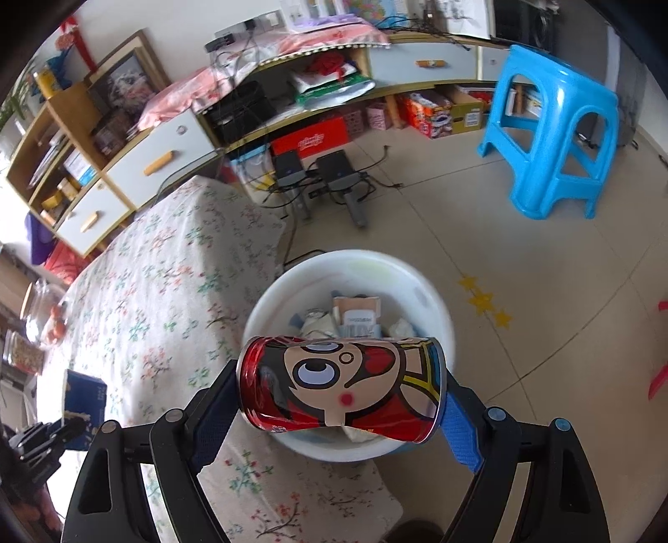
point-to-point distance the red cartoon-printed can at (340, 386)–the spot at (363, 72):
92.4 cm.
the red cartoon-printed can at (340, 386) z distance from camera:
8.9 cm.
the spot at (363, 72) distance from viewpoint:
60.9 cm.
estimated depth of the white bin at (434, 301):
20.0 cm.
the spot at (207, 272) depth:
26.8 cm.
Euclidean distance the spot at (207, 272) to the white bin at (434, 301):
23.9 cm.
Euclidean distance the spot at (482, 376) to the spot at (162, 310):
54.4 cm.
